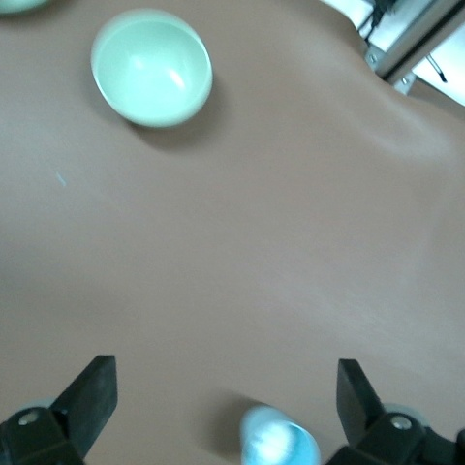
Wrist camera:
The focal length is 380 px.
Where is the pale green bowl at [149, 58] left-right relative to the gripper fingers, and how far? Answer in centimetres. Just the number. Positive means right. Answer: -11.7
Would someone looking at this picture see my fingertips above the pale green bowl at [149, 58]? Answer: no
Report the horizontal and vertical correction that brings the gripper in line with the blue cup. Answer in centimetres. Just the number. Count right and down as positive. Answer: (4.1, 20.9)
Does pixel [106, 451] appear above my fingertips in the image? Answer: no
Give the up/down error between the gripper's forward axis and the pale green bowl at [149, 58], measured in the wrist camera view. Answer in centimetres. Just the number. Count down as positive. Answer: -25.8
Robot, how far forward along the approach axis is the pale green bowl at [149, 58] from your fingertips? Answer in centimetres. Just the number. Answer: 32.8
